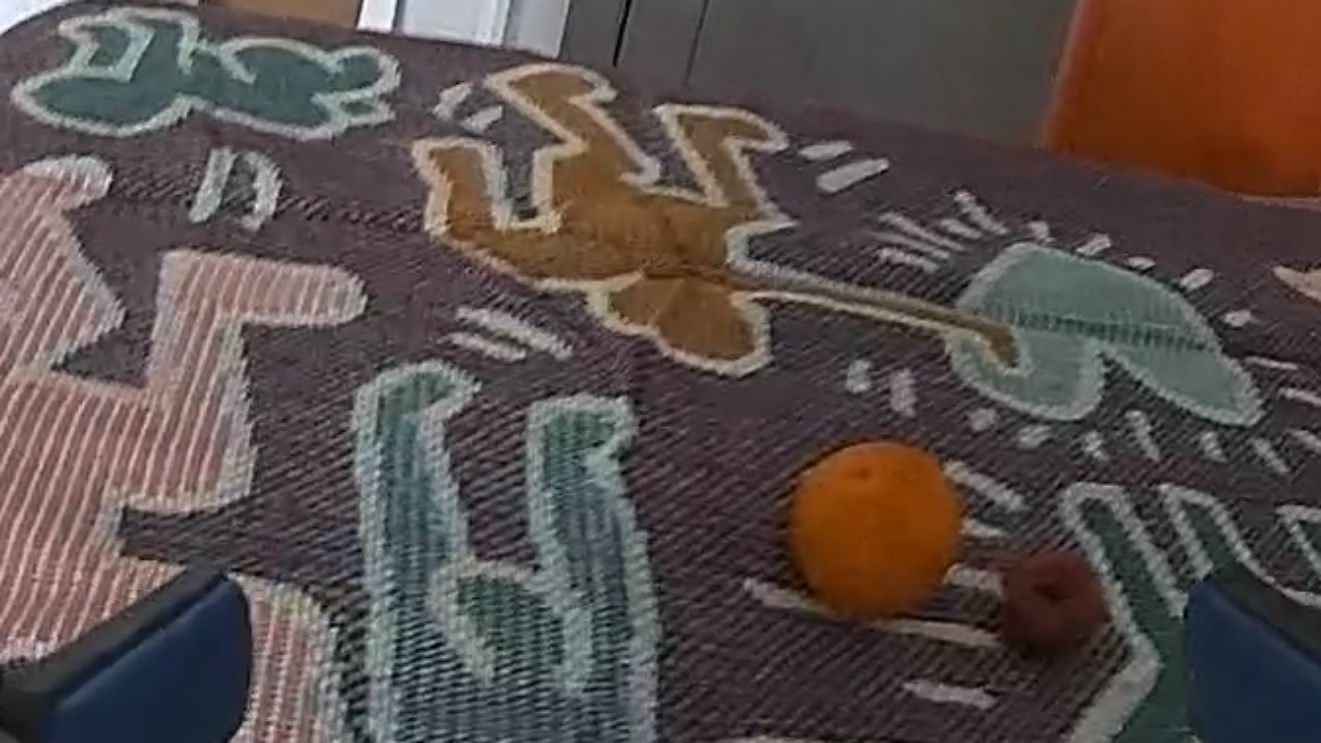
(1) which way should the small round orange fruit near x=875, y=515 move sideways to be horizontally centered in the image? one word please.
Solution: Left.
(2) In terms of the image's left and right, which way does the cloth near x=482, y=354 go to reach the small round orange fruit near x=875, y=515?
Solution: Right.
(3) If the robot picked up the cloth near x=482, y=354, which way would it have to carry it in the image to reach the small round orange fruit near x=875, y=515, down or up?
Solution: Down.
